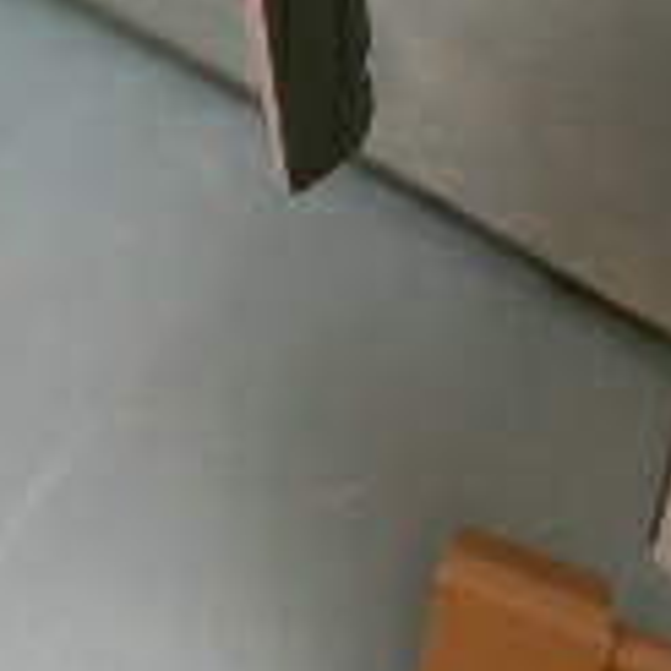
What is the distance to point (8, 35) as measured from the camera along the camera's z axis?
35.9cm

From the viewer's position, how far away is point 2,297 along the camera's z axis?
0.29 m

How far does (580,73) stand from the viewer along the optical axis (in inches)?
10.81

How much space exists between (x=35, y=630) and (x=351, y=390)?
0.10 meters

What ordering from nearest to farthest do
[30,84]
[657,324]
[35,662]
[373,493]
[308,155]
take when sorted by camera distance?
1. [308,155]
2. [35,662]
3. [373,493]
4. [657,324]
5. [30,84]

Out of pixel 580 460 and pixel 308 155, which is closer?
pixel 308 155

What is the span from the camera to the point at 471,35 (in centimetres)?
29.1

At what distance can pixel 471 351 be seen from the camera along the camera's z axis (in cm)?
27.2

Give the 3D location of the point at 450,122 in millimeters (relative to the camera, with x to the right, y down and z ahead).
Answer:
(40, -54, 295)

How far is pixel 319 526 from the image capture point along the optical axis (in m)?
0.24

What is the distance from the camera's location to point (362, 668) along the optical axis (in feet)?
0.71

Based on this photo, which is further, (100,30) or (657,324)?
(100,30)

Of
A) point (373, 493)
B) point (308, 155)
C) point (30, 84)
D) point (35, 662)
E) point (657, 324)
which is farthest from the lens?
point (30, 84)

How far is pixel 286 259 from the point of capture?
0.29m

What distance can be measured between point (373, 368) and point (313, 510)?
4.4 centimetres

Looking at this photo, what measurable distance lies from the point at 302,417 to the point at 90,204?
0.10 m

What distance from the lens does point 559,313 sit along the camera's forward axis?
28.0 cm

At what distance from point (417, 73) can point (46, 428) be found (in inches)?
5.82

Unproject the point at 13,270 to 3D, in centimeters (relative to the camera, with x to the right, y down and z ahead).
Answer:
(-10.3, -1.5, 29.4)

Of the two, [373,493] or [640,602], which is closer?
[640,602]

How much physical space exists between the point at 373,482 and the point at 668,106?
128 millimetres

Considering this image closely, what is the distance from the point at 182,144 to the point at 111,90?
0.04 m

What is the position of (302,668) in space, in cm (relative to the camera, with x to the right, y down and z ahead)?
(-0.8, 6.5, 21.9)
